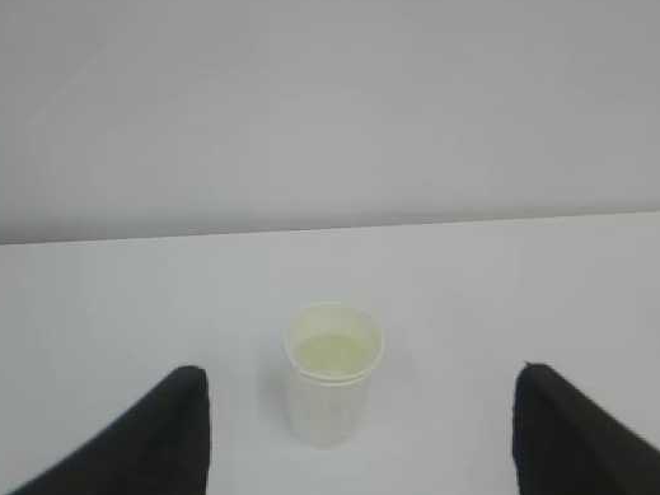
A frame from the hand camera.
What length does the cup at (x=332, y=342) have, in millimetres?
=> 101 millimetres
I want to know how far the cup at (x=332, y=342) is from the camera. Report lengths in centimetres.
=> 46.0 centimetres
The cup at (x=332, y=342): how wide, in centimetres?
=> 5.4 centimetres
